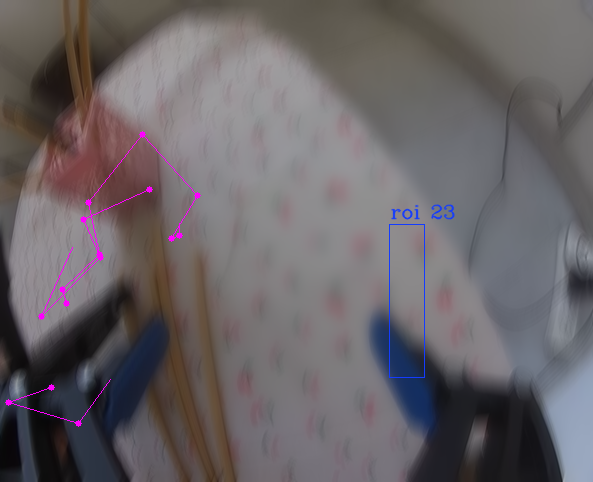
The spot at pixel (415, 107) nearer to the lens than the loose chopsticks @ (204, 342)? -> Nope
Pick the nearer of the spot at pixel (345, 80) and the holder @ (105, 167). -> The holder @ (105, 167)
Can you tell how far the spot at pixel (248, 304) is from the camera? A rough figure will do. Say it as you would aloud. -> Twenty centimetres
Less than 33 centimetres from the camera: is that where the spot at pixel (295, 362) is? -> Yep
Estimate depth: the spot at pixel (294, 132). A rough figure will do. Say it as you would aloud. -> Twenty-three centimetres
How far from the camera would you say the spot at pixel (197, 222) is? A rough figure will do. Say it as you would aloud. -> Twenty-three centimetres
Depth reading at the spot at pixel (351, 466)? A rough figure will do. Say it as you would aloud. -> Fifteen centimetres
